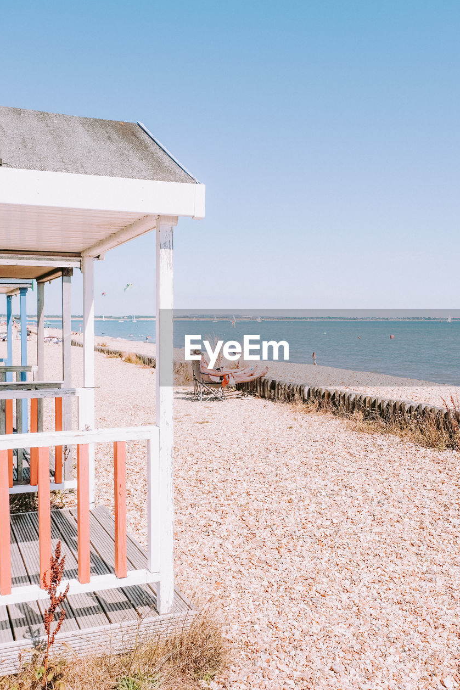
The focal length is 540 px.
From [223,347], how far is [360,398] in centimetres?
581

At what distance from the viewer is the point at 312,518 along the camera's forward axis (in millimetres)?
5037

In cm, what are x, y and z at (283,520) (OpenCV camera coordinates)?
(49, 161, 499)

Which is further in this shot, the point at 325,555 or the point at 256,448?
the point at 256,448

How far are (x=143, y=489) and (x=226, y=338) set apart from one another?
4909cm

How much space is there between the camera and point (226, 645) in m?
3.03

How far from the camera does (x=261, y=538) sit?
458cm

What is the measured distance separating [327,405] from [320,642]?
7232 millimetres

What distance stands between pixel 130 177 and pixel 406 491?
4551 mm

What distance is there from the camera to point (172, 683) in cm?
266

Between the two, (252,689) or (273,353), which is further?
(273,353)

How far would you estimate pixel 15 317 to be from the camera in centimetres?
7035

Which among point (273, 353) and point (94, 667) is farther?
point (273, 353)

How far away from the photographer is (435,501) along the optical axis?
5.49 m

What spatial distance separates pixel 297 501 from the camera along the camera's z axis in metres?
5.51

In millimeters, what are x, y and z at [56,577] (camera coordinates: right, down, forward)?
(-789, 1061, 2474)

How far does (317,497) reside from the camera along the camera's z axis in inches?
222

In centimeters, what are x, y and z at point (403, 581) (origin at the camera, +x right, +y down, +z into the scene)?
(124, 169, 389)

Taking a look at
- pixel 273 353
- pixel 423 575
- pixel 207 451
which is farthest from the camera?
pixel 273 353

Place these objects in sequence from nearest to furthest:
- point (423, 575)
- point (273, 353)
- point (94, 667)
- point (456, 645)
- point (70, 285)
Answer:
point (94, 667) → point (456, 645) → point (423, 575) → point (70, 285) → point (273, 353)

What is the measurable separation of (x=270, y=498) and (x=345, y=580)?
175 centimetres

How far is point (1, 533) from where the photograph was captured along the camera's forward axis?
108 inches

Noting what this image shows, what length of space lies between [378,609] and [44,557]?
7.02 feet
